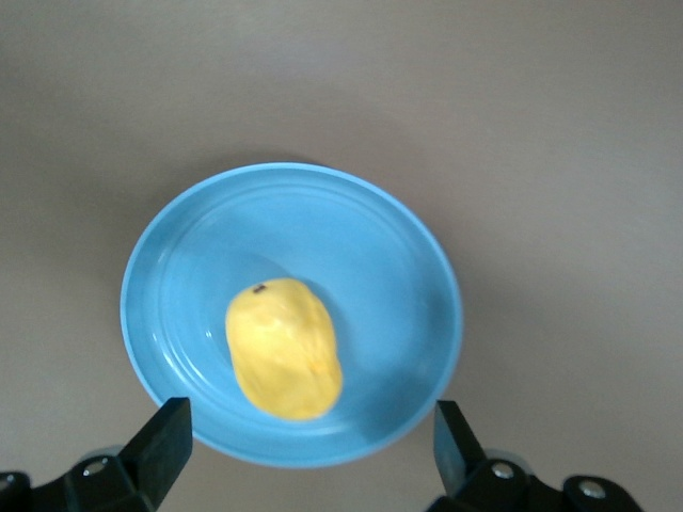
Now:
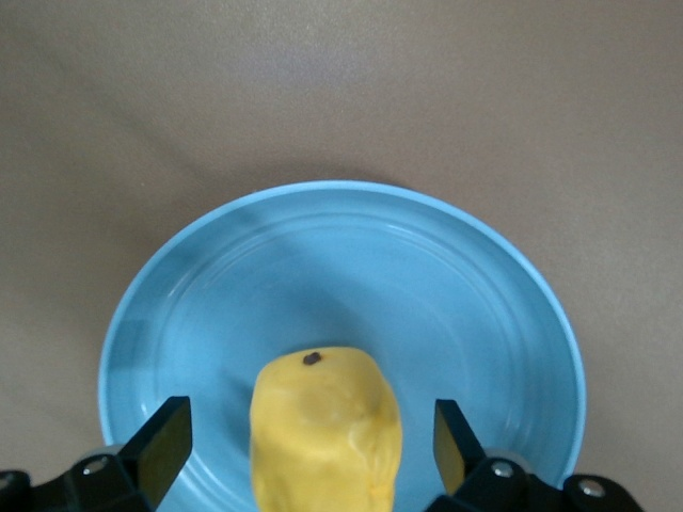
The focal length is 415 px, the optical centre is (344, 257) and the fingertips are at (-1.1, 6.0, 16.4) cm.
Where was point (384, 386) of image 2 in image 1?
[312, 300]
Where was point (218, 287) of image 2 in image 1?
[194, 249]
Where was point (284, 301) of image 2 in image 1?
[242, 253]
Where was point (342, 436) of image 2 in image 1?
[283, 334]
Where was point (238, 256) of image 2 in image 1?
[205, 224]
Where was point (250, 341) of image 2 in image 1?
[223, 285]
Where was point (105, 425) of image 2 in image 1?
[130, 355]
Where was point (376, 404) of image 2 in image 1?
[304, 311]
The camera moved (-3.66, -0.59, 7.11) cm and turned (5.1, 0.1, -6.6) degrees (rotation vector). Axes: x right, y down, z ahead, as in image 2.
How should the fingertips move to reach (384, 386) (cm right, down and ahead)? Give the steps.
In image 1: (312, 300)
Lens distortion: small
Corrected for the turn = (312, 300) rotated by (-5.1, -0.1, 6.6) degrees = (304, 334)
Parallax in x = 304 - 384 = -80 px
Pixels from centre = 304 - 344 = -40 px
Depth = (focal length · move right - pixels from centre · move ahead) / parallax = (415 · (-3.66) - (-40) · 7.11) / (-80) = (-1518.9 - (-284.4)) / (-80) = -1234.5 / (-80) = 15.4 cm
Right of the camera = (x - centre x) · depth / focal length = (384 - 344) · 15.4 / 415 = 1.5 cm
Down from the camera = (y - centre y) · depth / focal length = (386 - 257) · 15.4 / 415 = 4.8 cm
From the fingertips = (right, down, depth) - fingertips = (1.5, 4.8, 15.4) - (-1.1, 6.0, 16.4) = (2.6, -1.2, -1.0) cm
Between the fingers? maybe
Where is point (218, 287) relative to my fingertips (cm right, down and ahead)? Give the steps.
In image 1: (194, 249)
Lens distortion: small
Corrected for the turn = (194, 249) rotated by (-5.1, -0.1, 6.6) degrees = (193, 269)
Parallax in x = 193 - 218 = -25 px
Pixels from centre = 193 - 344 = -151 px
Depth = (focal length · move right - pixels from centre · move ahead) / parallax = (415 · (-3.66) - (-151) · 7.11) / (-25) = (-1518.9 - (-1073.61)) / (-25) = -445.29 / (-25) = 17.8 cm
Right of the camera = (x - centre x) · depth / focal length = (218 - 344) · 17.8 / 415 = -5.4 cm
Down from the camera = (y - centre y) · depth / focal length = (287 - 257) · 17.8 / 415 = 1.3 cm
From the fingertips = (right, down, depth) - fingertips = (-5.4, 1.3, 17.8) - (-1.1, 6.0, 16.4) = (-4.3, -4.7, 1.4) cm
Between the fingers? no
